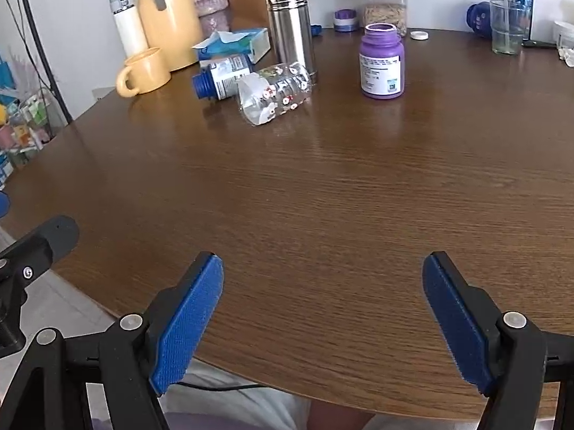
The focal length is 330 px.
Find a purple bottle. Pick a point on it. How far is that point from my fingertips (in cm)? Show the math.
Where the fingertips would meet: pixel (327, 257), depth ≈ 12.9 cm
Purple bottle: pixel (382, 50), depth ≈ 40.4 cm
Forward = object depth - fingertip depth = 40.4 - 12.9 = 27.5 cm
Right of the fingertips ≈ 7.5 cm
Down from the fingertips ≈ -18.9 cm
Straight-line distance = √(forward² + right² + down²) = √(27.5² + 7.5² + (-18.9)²) = 34.2 cm
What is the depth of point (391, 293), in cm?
22.0
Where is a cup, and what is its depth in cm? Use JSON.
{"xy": [146, 71], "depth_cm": 59.6}
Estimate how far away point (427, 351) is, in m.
0.18
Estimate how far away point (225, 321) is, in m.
0.21
